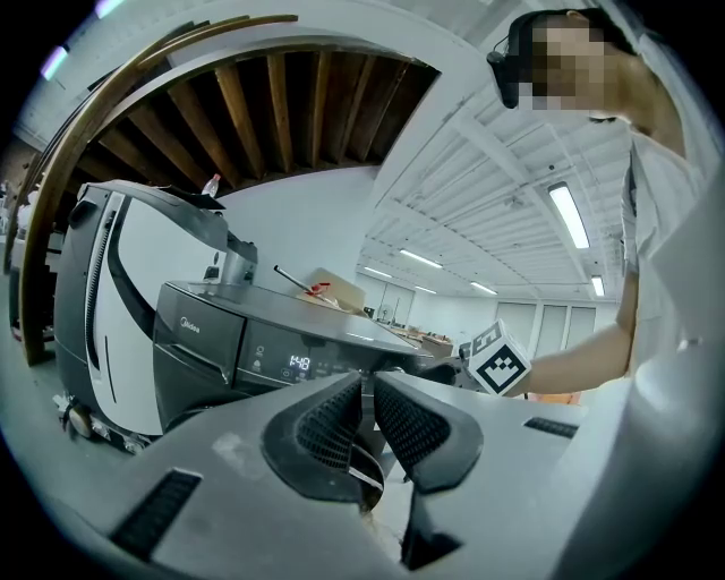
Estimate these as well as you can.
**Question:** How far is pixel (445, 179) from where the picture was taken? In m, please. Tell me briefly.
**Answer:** Roughly 1.72m from the viewpoint.

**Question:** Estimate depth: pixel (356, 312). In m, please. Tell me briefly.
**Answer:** I'd estimate 1.61m.

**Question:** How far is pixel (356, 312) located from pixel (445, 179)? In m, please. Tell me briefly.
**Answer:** It's about 1.85m.

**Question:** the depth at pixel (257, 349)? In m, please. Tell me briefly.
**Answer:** Roughly 0.25m from the viewpoint.

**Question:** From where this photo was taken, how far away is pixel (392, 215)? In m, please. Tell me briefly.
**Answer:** About 2.84m from the camera.

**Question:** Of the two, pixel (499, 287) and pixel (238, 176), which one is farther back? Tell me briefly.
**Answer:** Pixel (499, 287) is more distant.

